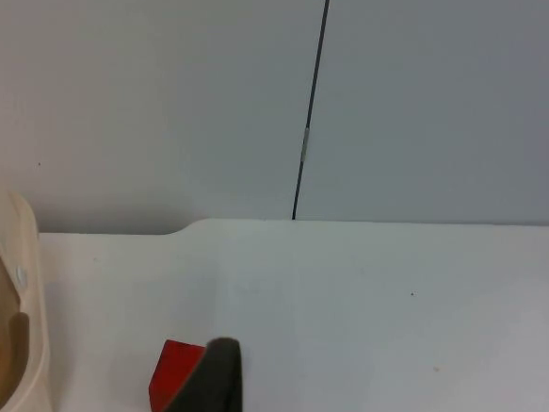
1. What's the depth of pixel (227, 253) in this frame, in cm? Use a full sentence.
Pixel (227, 253) sits 68.0 cm from the camera.
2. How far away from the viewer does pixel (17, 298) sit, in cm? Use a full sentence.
Looking through the camera, pixel (17, 298) is about 43.8 cm away.
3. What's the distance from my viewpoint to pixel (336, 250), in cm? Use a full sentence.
Pixel (336, 250) is at a depth of 69.9 cm.
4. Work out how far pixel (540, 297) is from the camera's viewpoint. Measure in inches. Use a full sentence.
The estimated depth of pixel (540, 297) from the camera is 26.5 in.
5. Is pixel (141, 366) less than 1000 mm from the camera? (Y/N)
Y
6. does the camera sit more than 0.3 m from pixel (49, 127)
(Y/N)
Y
